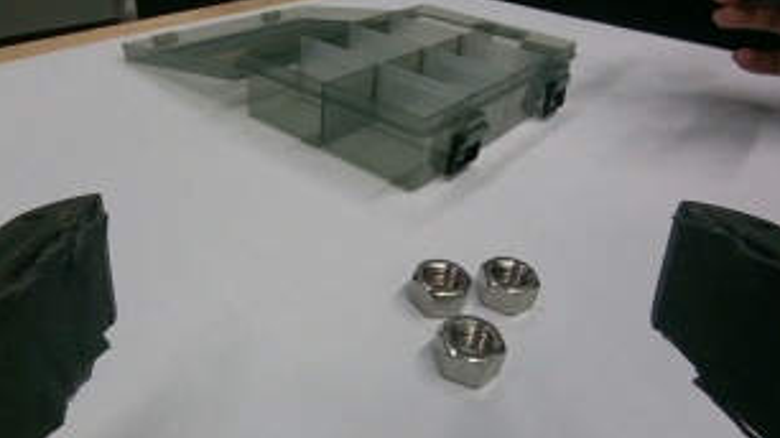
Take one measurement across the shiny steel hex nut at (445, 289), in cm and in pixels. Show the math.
Real size ~ 2.2 cm
Endpoints: (409, 289), (467, 289)
Size in the image = 467 - 409 = 58 px
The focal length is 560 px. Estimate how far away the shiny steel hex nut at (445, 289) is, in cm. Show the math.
Distance = focal length * real size / size in the image = 560 * 2.2 / 58 = 21.2 cm
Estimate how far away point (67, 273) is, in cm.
7.7
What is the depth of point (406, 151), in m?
0.28
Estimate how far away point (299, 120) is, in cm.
31.8
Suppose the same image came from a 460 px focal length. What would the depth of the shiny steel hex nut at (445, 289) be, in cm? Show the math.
Distance = focal length * real size / size in the image = 460 * 2.2 / 58 = 17.4 cm
